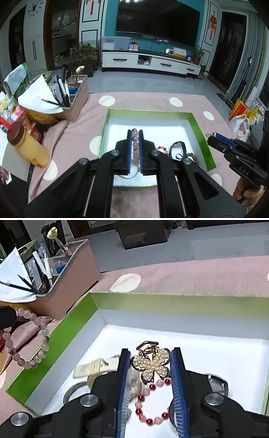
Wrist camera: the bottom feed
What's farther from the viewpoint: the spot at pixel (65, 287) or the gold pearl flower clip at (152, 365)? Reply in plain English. It would be the spot at pixel (65, 287).
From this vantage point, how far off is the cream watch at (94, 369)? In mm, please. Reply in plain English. 262 millimeters or so.
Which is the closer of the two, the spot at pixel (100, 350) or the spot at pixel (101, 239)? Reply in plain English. The spot at pixel (100, 350) is closer.
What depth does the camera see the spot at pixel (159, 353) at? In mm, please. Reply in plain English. Maybe 123 millimeters.
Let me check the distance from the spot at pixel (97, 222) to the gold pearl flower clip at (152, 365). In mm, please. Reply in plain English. Close to 3140 millimeters.
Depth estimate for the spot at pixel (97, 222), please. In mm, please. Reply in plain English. Approximately 2872 millimeters.
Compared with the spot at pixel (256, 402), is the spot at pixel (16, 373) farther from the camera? yes
